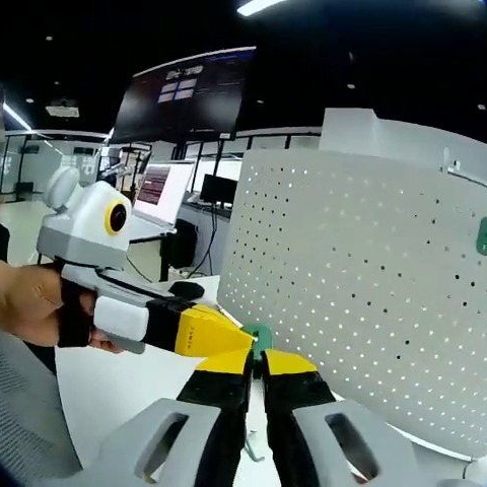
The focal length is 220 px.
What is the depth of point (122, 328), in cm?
9.5
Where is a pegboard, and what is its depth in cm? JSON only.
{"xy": [352, 254], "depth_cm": 27.2}
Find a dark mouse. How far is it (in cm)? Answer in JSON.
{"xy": [185, 289], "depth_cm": 53.2}
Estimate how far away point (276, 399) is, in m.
0.061
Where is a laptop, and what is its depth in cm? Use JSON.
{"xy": [162, 190], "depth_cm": 72.8}
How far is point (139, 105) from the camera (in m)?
0.624
